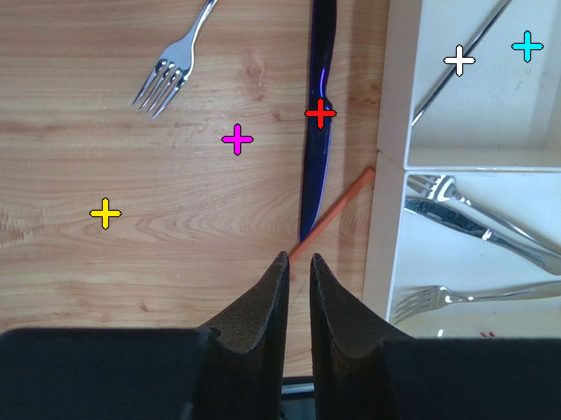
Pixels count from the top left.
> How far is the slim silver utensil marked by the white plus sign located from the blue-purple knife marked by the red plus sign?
11.3 cm or so.
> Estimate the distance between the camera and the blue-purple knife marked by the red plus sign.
The blue-purple knife marked by the red plus sign sits about 29.2 cm away.
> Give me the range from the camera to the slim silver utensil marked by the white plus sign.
The camera is 28.0 cm from the slim silver utensil marked by the white plus sign.
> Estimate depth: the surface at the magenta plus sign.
It's about 30.2 cm away.
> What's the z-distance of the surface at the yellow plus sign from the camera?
I'd say 31.8 cm.
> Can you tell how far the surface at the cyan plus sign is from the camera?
Somewhere near 28.0 cm.
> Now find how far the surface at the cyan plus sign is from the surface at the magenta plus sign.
Best guess: 23.5 cm.
